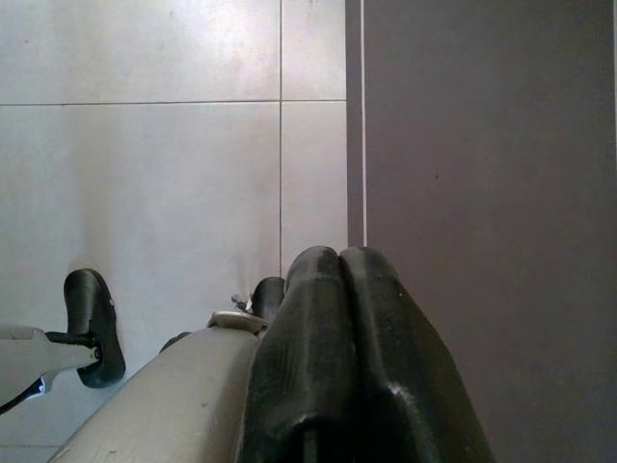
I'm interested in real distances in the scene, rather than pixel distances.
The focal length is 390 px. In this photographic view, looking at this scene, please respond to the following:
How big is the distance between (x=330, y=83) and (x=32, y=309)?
2.057 feet

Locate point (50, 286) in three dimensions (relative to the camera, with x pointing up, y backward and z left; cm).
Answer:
(-10.0, -65.1, 43.4)

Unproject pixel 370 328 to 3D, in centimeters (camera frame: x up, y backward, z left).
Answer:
(-1.6, -6.3, -1.0)

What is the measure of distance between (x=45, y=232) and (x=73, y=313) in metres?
0.148

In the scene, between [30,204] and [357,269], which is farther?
[30,204]

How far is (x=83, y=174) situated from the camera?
2.120ft

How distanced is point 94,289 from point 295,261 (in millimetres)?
645

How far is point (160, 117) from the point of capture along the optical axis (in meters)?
0.646

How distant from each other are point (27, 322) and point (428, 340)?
2.570 ft

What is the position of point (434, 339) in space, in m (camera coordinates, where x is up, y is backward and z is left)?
(-0.019, -0.066, -0.021)

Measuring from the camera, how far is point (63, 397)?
0.656 meters

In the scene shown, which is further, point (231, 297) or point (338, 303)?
point (231, 297)

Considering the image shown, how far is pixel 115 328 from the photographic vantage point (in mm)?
646

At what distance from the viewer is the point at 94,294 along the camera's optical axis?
62.6 centimetres

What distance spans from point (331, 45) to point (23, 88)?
519mm

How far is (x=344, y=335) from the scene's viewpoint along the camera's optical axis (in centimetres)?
6.1

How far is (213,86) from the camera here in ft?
2.119

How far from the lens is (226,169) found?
645mm

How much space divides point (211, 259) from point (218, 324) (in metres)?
0.372

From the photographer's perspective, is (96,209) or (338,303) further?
(96,209)

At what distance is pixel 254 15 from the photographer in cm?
64.6
